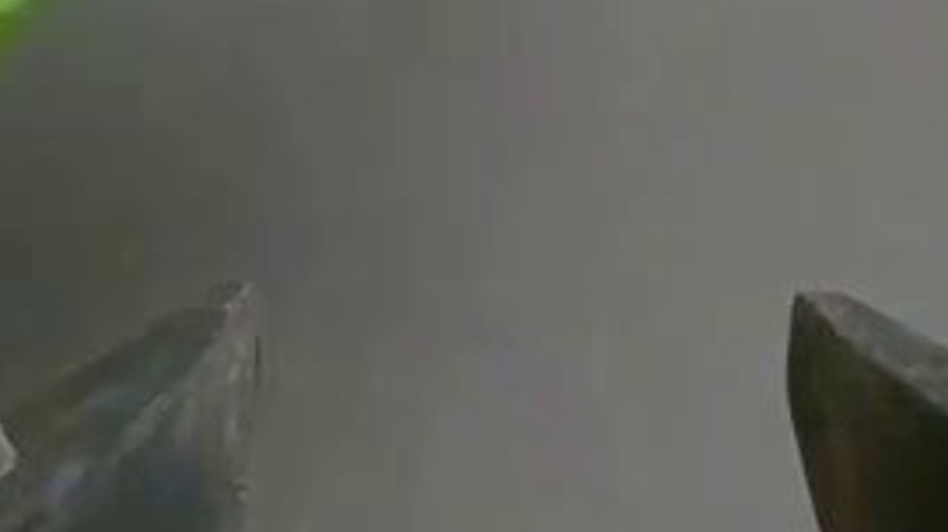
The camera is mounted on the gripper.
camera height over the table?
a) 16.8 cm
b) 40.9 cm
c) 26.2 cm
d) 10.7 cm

c)

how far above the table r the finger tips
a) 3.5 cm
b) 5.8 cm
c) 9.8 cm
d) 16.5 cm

d)

